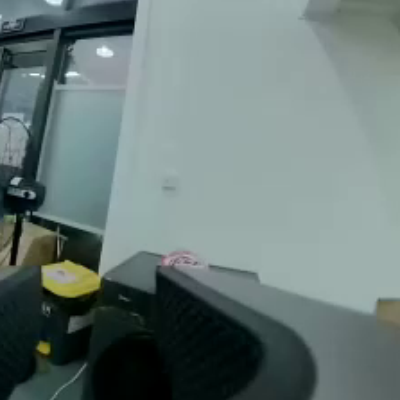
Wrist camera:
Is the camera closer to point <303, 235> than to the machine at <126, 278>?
No.

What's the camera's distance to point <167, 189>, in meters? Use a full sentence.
The range from the camera to point <167, 189> is 1.710 m.

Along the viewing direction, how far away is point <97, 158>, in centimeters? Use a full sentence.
Relative to the camera, point <97, 158> sits at a depth of 208.7 cm.

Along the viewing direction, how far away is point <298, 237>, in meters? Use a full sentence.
In this image, the depth of point <298, 237> is roughly 1.622 m.

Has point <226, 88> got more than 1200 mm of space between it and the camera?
Yes.

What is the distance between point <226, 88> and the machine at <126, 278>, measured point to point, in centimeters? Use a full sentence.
The distance from point <226, 88> to the machine at <126, 278> is 125.2 cm.

